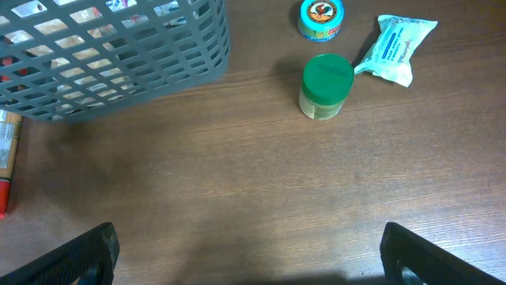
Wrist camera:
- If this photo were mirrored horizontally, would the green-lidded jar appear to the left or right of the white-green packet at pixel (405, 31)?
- Right
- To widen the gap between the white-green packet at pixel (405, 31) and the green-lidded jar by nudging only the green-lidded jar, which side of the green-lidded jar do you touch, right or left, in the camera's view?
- Right
